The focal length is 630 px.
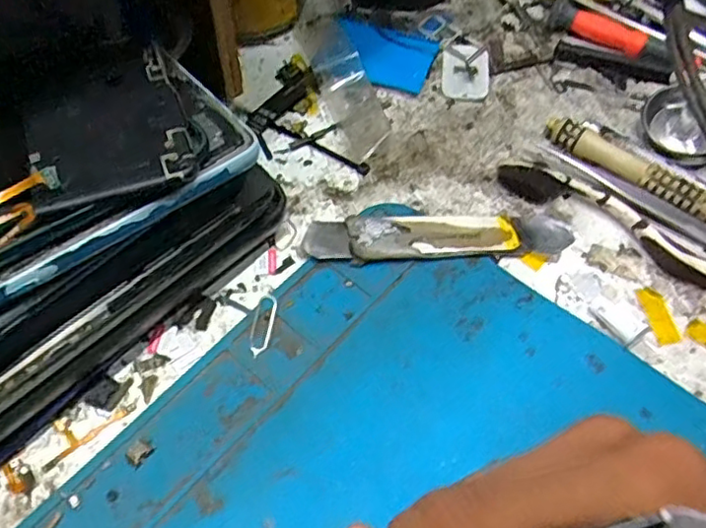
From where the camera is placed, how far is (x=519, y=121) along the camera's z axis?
0.317m

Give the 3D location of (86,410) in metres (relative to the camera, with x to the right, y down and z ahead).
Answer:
(-0.098, 0.054, 0.231)

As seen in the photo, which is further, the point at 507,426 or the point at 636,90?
the point at 636,90

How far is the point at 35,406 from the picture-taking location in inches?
8.61

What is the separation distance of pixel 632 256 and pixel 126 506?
223 mm

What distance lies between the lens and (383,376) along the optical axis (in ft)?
0.783

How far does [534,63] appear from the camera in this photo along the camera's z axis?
340 millimetres

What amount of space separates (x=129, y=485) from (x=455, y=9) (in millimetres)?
300

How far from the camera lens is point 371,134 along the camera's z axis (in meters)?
0.304

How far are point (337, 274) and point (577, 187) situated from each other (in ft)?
0.379

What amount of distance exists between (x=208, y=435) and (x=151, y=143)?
0.104 meters

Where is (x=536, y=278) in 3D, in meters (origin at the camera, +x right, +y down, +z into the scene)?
(0.078, 0.006, 0.267)

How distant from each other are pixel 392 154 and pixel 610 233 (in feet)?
0.345

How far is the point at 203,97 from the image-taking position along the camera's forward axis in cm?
21.9

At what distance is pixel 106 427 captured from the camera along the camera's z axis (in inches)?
9.00

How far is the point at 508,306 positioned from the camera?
0.259m

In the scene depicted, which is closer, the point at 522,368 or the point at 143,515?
the point at 143,515

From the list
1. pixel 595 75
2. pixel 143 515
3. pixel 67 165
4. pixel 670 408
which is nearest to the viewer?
pixel 67 165

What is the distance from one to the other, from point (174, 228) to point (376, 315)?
86 mm

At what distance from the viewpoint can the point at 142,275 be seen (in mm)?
214

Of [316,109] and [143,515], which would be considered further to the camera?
[316,109]

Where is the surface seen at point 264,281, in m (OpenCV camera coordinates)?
(-0.037, 0.007, 0.263)

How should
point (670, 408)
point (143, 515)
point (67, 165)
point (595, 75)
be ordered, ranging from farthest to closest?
point (595, 75), point (670, 408), point (143, 515), point (67, 165)
